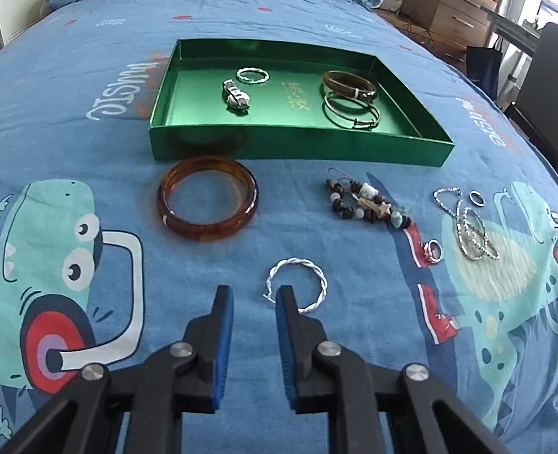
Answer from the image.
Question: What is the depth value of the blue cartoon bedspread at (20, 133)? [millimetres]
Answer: about 226 mm

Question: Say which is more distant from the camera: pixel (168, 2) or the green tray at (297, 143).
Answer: pixel (168, 2)

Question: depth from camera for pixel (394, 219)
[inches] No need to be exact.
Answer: about 9 in

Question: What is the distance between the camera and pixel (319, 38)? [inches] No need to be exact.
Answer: about 20 in

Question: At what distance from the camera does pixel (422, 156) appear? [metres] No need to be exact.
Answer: about 0.27 m

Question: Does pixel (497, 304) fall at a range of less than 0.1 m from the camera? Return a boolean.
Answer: false

